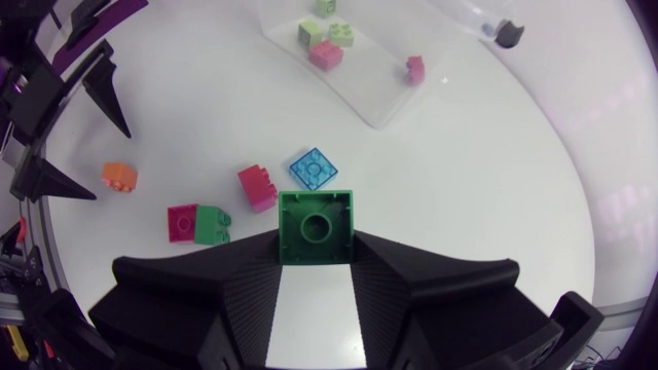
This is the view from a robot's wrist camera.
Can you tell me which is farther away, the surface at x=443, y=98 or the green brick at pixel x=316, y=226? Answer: the surface at x=443, y=98
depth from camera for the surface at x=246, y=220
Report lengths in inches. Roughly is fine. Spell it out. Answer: eight inches
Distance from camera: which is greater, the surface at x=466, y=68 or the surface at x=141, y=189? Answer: the surface at x=466, y=68
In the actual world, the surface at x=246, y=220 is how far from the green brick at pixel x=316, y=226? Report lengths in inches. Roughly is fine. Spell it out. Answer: five inches
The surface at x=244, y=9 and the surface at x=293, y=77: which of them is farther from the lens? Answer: the surface at x=244, y=9
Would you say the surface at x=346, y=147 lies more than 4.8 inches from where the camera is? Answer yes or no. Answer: yes
